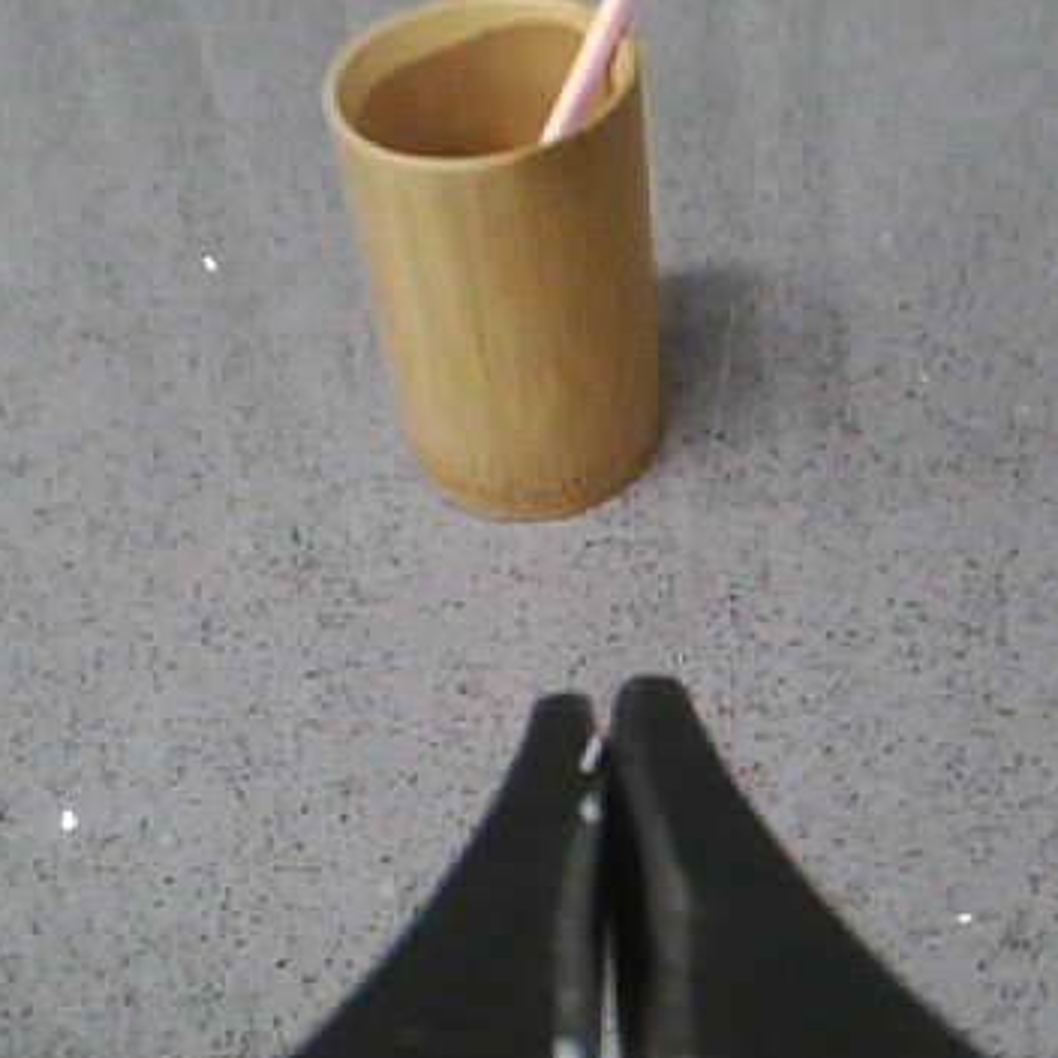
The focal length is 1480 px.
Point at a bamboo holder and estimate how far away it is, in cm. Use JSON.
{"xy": [506, 241], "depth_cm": 35.3}
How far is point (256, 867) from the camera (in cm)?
35.9
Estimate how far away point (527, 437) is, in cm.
40.3
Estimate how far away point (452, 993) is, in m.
0.074
